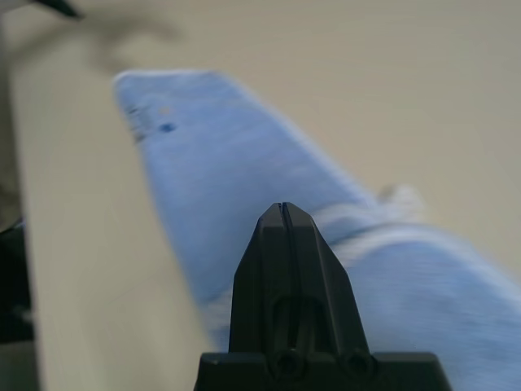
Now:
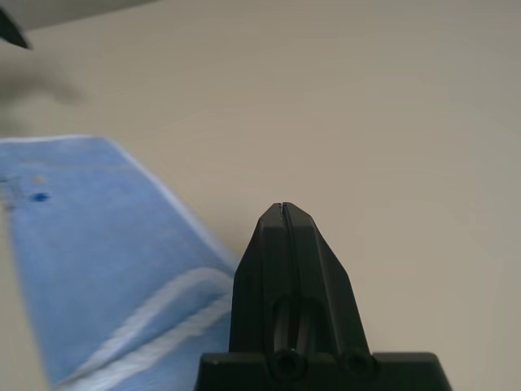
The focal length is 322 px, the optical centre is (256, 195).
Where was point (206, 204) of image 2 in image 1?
[336, 143]
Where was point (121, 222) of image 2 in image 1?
[248, 156]
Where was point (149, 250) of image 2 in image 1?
[281, 185]
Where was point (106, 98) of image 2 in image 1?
[213, 34]
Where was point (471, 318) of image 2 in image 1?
out of view
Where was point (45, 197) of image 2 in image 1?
[170, 128]
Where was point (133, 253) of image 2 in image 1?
[265, 187]
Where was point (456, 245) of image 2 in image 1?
out of view
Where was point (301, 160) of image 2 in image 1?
[443, 99]
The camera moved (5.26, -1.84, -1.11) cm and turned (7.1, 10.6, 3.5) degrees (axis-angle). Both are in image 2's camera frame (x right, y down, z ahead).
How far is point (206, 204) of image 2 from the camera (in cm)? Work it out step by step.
Match in image 1: (336, 143)
Lens distortion: small
With the camera's turn undone = (336, 143) rotated by (-7.1, -10.6, -3.5) degrees = (272, 181)
Shift in x = 272 - 206 = 66 px
Pixels from centre = 272 - 256 = 16 px
Depth = (focal length × move right - pixels from centre × move ahead) / shift = (322 × 5.26 - 16 × (-1.11)) / 66 = (1693.72 - (-17.76)) / 66 = 1711.48 / 66 = 25.9 cm
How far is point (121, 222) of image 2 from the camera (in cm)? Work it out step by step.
Match in image 1: (248, 156)
Lens distortion: small
With the camera's turn undone = (248, 156) rotated by (-7.1, -10.6, -3.5) degrees = (186, 198)
Shift in x = 186 - 121 = 65 px
Pixels from centre = 186 - 256 = -70 px
Depth = (focal length × move right - pixels from centre × move ahead) / shift = (322 × 5.26 - (-70) × (-1.11)) / 65 = (1693.72 - 77.7) / 65 = 1616.02 / 65 = 24.9 cm
